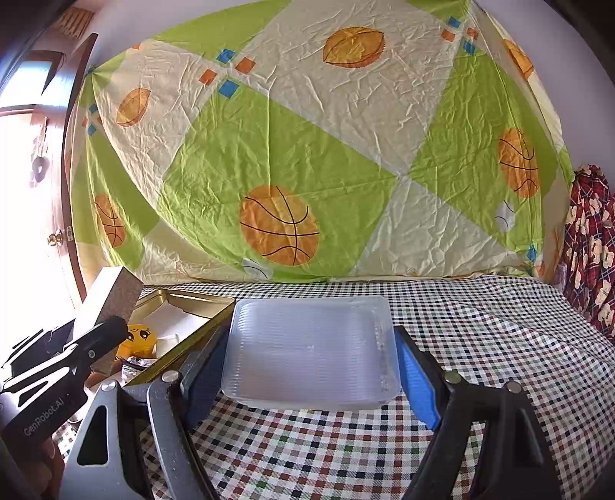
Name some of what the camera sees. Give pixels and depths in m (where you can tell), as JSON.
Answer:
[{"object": "clear ribbed plastic box", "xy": [309, 346]}, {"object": "checkered table", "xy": [481, 330], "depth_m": 0.262}]

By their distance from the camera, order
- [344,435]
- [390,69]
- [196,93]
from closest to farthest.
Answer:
1. [344,435]
2. [390,69]
3. [196,93]

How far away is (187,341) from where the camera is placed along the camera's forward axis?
0.745 ft

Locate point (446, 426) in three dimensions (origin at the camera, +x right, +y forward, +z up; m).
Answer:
(0.039, 0.048, -0.047)

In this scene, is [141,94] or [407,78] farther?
[141,94]

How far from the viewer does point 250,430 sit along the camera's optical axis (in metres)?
0.167

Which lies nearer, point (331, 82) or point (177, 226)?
point (331, 82)

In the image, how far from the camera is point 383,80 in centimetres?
33.8

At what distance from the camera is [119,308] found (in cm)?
12.3

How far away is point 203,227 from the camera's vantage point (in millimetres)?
469

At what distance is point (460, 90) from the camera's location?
31.3 cm

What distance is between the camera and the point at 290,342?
0.102 m

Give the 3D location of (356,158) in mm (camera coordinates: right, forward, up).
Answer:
(84, 392, 193)

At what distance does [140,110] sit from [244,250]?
0.483m

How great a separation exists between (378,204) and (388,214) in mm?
26

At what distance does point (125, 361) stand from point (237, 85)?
515 millimetres

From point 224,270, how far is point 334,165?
0.331 meters

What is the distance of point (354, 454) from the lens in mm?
139
